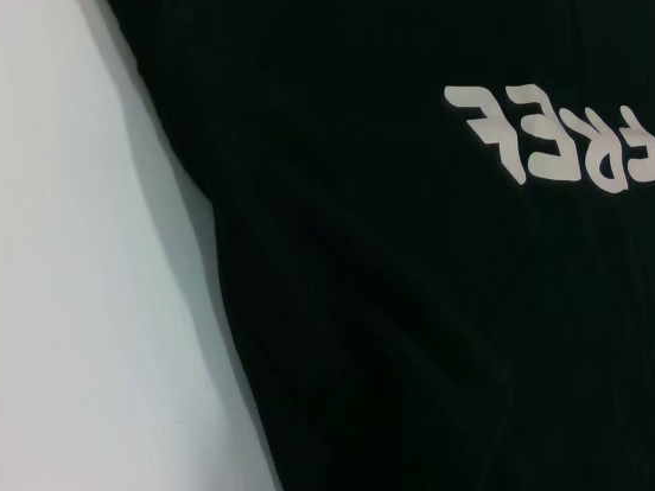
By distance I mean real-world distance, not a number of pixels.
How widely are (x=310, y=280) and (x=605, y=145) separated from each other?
8.74 inches

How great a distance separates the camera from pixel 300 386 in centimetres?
22.3

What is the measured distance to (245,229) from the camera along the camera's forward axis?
0.774 ft

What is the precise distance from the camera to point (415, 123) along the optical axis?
31.0 centimetres

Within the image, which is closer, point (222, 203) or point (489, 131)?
point (222, 203)

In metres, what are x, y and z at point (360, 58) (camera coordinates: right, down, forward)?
(0.014, -0.079, 0.310)

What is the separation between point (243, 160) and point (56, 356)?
0.09 m

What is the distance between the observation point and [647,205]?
0.38 meters

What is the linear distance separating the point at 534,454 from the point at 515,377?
2.8 centimetres

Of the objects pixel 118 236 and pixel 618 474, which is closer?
pixel 118 236

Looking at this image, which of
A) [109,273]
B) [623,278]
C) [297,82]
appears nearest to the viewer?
[109,273]

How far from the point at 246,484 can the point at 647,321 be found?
0.693 ft

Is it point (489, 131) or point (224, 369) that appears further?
point (489, 131)

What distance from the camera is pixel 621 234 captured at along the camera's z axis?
35.9cm

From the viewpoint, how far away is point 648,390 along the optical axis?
31.3 cm

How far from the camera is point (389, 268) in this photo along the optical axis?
24.3cm

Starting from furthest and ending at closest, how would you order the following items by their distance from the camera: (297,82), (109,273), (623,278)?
(623,278)
(297,82)
(109,273)

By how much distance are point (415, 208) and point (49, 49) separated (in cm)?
14.3

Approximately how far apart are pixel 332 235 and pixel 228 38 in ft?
0.28

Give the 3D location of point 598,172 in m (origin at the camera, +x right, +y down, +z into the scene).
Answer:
(0.136, -0.037, 0.372)

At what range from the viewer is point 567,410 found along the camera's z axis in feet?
0.92

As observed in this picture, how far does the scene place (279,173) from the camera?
0.25m

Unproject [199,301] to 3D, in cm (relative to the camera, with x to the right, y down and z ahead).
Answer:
(-4.1, 1.8, 22.8)
